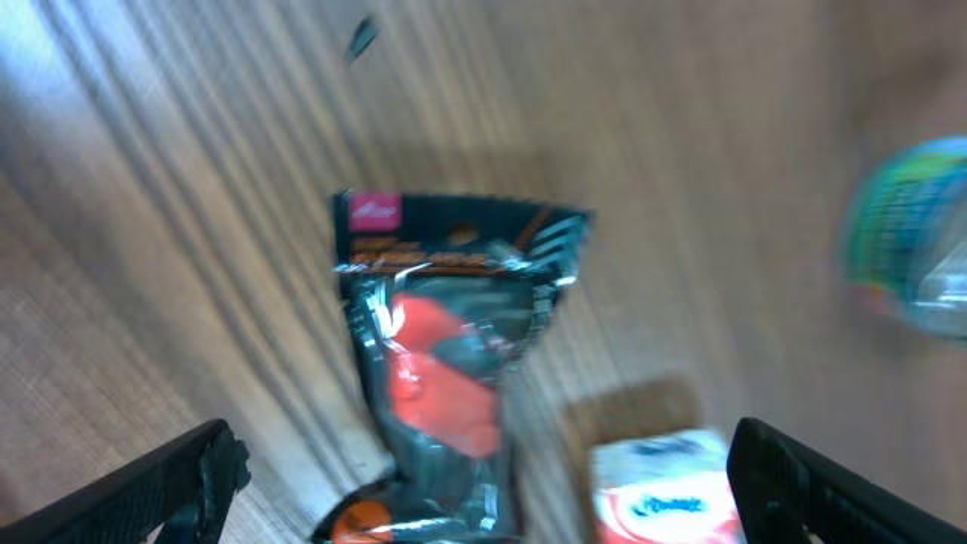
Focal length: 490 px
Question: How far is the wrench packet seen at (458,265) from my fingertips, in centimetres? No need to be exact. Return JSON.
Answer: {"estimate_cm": 7}

